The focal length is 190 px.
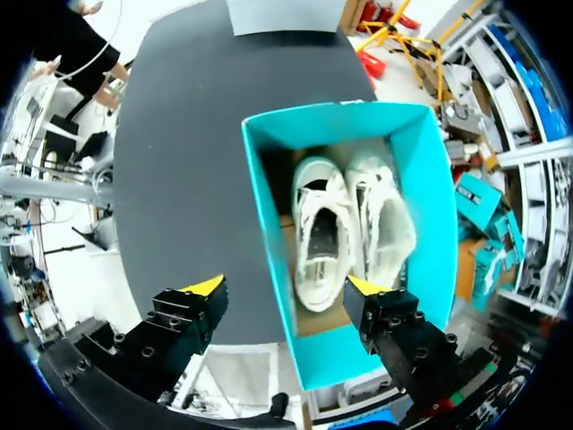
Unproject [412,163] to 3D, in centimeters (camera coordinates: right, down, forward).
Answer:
(22.7, -8.9, 28.2)

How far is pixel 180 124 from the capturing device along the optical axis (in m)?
0.33

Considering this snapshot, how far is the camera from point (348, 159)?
34.5 centimetres

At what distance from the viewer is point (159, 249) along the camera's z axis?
0.34 metres

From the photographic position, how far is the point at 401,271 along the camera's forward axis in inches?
13.53

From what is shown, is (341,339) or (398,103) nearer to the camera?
(398,103)

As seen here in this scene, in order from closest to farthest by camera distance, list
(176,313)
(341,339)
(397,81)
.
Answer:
1. (176,313)
2. (341,339)
3. (397,81)

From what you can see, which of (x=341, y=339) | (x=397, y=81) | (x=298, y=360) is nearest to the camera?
(x=298, y=360)

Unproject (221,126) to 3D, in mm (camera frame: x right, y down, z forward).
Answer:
(-132, -174, 340)

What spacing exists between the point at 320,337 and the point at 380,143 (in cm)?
42.6

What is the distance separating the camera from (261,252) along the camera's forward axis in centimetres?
34.7

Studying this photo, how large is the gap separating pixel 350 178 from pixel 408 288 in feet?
0.89

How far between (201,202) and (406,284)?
45.9cm

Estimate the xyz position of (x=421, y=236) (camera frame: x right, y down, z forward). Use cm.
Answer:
(24.9, 4.3, 28.7)

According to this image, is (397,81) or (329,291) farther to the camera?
(397,81)

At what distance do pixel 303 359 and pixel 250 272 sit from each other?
8.03 inches

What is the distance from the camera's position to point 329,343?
0.31 meters

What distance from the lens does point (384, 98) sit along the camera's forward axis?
3.764 feet

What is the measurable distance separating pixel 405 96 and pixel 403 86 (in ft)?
0.40

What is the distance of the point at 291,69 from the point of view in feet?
1.14

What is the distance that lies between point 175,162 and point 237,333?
15.29 inches

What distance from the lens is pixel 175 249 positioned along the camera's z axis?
33.7cm

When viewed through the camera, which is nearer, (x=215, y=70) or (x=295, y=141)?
(x=295, y=141)
